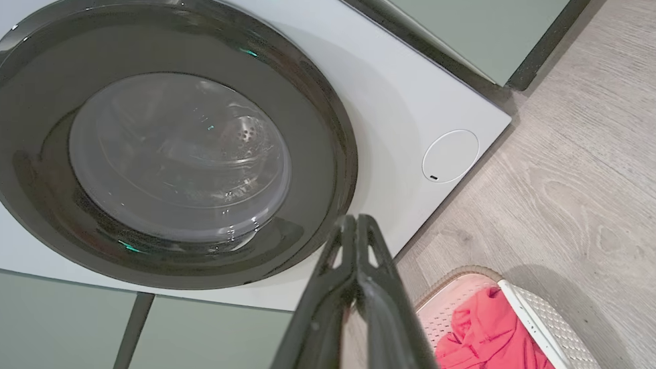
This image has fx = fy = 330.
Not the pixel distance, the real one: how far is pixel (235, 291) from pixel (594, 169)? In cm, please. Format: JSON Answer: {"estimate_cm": 67.5}
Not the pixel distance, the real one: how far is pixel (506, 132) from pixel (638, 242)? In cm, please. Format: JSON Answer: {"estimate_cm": 28.5}
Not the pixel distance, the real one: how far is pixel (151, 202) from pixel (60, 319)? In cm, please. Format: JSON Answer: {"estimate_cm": 34.5}
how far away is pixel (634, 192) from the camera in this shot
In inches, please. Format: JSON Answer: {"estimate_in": 15.8}
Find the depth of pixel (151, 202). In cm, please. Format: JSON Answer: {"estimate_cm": 56.1}
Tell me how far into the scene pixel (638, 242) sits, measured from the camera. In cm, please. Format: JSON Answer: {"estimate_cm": 38.5}
